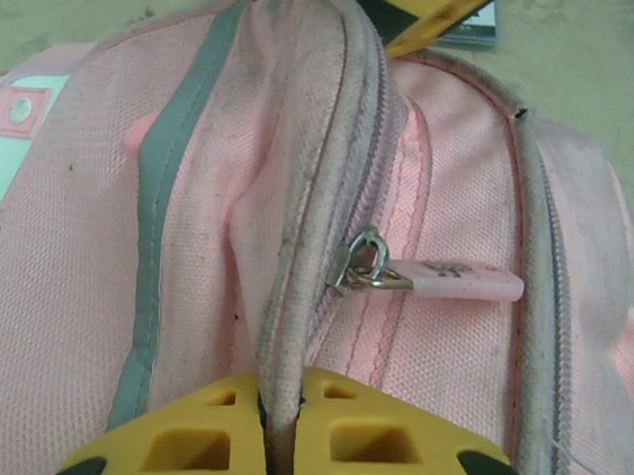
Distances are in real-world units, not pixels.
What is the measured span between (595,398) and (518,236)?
38 mm

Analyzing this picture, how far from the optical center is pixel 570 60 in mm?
394

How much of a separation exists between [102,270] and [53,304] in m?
0.017

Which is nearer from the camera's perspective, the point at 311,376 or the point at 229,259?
the point at 311,376

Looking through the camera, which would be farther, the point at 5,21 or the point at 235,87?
the point at 5,21

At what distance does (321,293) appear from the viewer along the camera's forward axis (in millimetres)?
88

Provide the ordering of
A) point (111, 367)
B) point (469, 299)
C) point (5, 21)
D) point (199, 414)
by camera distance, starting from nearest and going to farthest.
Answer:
point (199, 414)
point (469, 299)
point (111, 367)
point (5, 21)

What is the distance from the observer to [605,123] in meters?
0.359

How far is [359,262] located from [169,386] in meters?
0.052

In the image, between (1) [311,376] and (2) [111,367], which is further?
(2) [111,367]

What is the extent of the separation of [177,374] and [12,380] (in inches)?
2.04

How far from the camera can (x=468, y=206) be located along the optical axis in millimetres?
124

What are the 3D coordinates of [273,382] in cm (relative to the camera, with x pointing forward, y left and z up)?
(7.7, 0.7, -2.1)

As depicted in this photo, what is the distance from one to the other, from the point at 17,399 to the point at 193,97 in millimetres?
92

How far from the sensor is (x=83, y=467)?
0.200 ft

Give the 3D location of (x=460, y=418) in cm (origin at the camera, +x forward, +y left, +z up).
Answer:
(9.9, -2.6, -3.3)

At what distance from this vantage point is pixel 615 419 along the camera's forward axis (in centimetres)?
12.2

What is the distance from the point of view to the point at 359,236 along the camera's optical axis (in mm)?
99

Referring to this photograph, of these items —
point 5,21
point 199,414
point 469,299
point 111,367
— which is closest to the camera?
point 199,414

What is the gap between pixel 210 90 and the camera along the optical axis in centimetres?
13.4

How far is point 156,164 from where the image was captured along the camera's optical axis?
0.132 m

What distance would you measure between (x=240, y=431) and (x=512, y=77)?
0.379 m

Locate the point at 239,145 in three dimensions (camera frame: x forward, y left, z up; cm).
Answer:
(12.0, 1.9, 2.2)
